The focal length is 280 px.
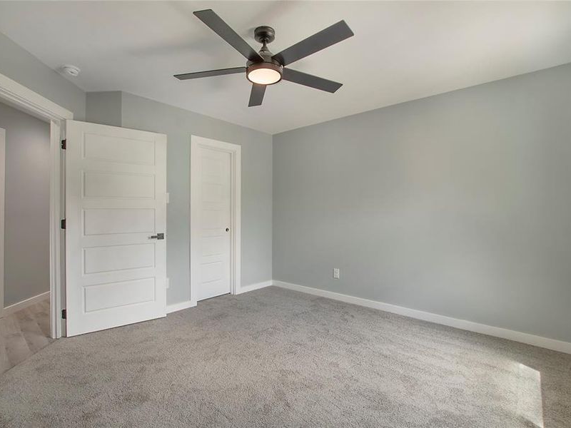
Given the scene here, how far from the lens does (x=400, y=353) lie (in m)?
2.47

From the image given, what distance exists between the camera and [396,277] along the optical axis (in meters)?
3.44

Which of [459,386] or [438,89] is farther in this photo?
[438,89]

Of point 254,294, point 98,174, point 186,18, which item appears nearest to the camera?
point 186,18

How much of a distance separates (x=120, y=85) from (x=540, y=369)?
4429mm

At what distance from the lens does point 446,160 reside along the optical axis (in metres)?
3.11

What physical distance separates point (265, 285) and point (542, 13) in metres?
4.12

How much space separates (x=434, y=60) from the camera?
248 cm

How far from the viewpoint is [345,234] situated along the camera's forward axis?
3.88 meters

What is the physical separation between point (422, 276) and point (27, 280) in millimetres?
4880

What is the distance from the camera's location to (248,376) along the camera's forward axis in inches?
81.2

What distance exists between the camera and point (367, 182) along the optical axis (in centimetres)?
368

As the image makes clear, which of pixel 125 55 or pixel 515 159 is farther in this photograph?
pixel 515 159

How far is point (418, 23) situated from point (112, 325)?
146 inches

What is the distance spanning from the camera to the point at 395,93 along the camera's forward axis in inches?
124

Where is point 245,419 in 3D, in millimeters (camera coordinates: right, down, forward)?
(-237, 1189, 1643)

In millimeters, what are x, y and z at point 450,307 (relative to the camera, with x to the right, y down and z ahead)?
(1729, 978, 3074)

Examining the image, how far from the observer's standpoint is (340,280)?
12.9ft

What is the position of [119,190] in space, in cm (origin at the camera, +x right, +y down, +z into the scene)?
(-172, -25, 287)

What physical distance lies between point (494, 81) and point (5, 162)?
5395mm

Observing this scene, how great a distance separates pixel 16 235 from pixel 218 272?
8.30ft

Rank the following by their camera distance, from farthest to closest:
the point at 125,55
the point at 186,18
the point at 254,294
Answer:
the point at 254,294 > the point at 125,55 > the point at 186,18

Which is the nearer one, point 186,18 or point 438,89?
point 186,18
